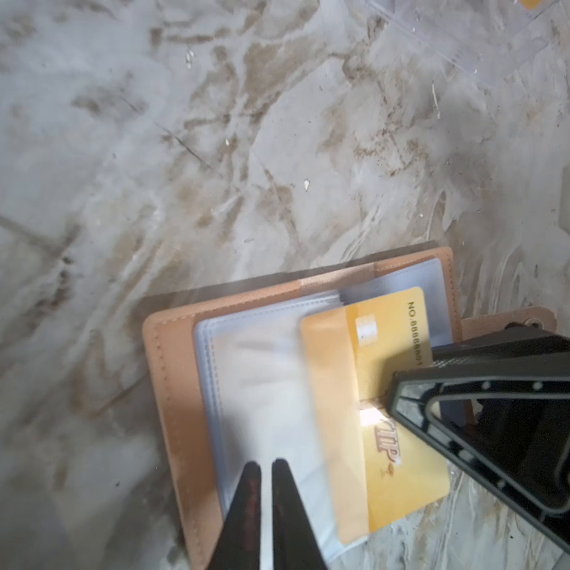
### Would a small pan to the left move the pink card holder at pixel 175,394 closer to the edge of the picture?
no

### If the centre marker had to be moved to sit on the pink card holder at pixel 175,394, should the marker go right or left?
left

